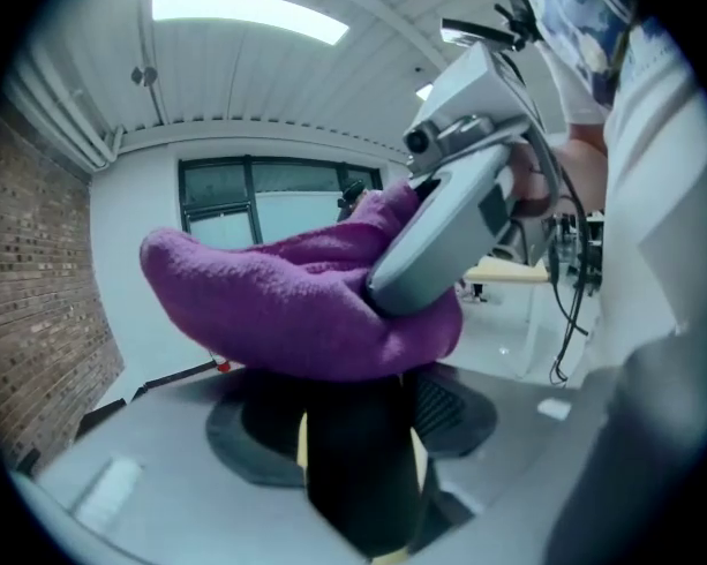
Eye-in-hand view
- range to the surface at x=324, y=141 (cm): 216.9
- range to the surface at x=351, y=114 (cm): 183.4
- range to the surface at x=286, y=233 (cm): 238.3
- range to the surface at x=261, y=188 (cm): 212.2
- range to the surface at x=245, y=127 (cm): 149.4
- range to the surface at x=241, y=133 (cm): 149.2
